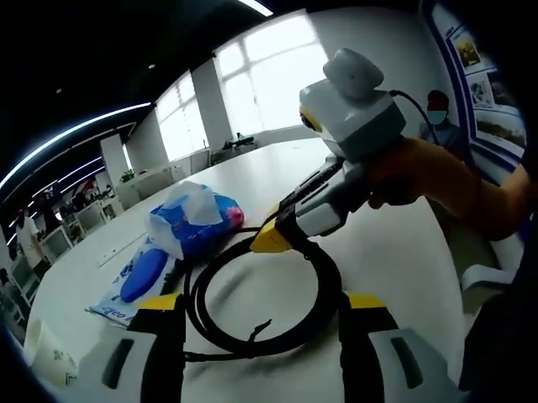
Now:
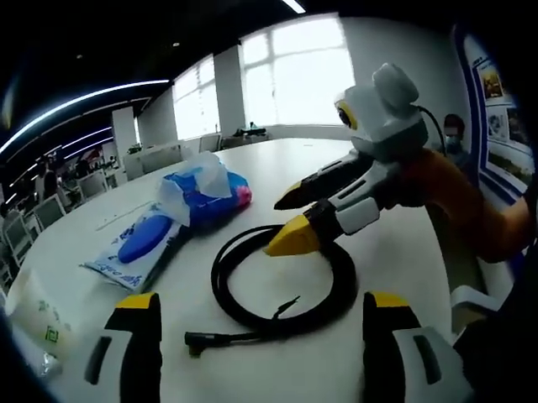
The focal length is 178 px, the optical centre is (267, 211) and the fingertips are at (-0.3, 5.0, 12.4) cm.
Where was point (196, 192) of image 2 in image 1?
[185, 222]
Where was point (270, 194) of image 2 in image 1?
[265, 207]
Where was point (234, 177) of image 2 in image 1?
[223, 199]
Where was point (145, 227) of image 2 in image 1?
[143, 262]
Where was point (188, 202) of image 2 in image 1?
[178, 236]
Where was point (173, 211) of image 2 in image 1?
[166, 245]
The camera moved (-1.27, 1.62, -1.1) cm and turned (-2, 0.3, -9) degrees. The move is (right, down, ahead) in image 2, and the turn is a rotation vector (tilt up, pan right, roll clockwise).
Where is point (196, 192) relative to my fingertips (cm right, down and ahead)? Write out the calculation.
Match in image 1: (185, 222)
Lens distortion: too large to triangulate
Estimated depth ≈ 22.4 cm
Right of the camera ≈ -9.4 cm
Down from the camera ≈ -2.6 cm
Offset = (right, down, depth) - fingertips = (-9.4, -2.6, 22.4) - (-0.3, 5.0, 12.4) = (-9.1, -7.6, 10.0) cm
Between the fingers? no
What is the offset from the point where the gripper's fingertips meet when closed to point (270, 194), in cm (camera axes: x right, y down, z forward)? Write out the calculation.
Match in image 1: (265, 207)
Lens distortion: small
Corrected for the turn = (265, 207) rotated by (2, -0.3, 9) degrees = (265, 200)
Disparity in y = 200 - 194 = 6 px, too small to triangulate
Estimated depth ≈ 34.6 cm
Right of the camera = (x - centre x) × depth / focal length = (270 - 267) × 34.6 / 178 = 0.6 cm
Down from the camera = (y - centre y) × depth / focal length = (194 - 211) × 34.6 / 178 = -3.3 cm
Offset = (right, down, depth) - fingertips = (0.6, -3.3, 34.6) - (-0.3, 5.0, 12.4) = (0.9, -8.3, 22.2) cm
Between the fingers? no
